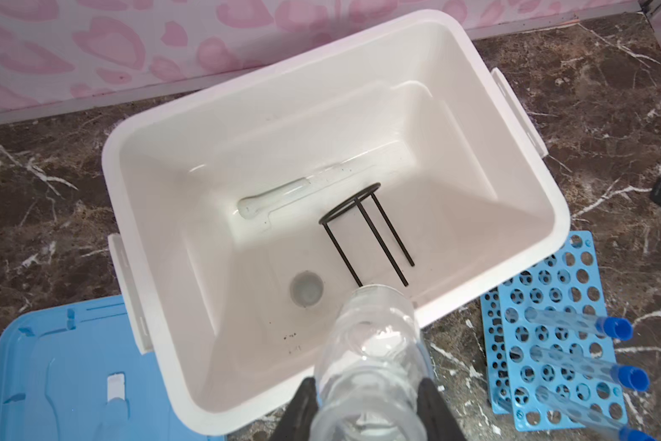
After a quarter turn to the right, which edge would the white storage box at [514, 155] be closer to, the bottom or top?
Answer: bottom
In a list sorted by increasing x-coordinate, would an object exactly at the image centre come before or after the white storage box at [514, 155]?
Answer: before
